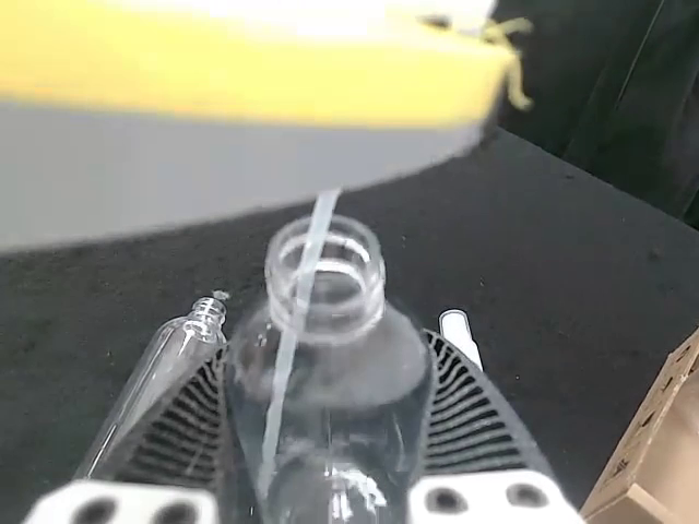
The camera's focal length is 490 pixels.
the point at 555,456 vs the point at 489,214 closest: point at 555,456
closest to lens, the point at 102,425 or the point at 566,87: point at 102,425
line length the point at 102,425 to the point at 395,118 (cm): 23
the point at 664,323 → the point at 555,456 length (cm): 14
the point at 664,323/the point at 395,118 farther from lens: point at 664,323
the point at 132,322 depth from viewpoint (cm): 30
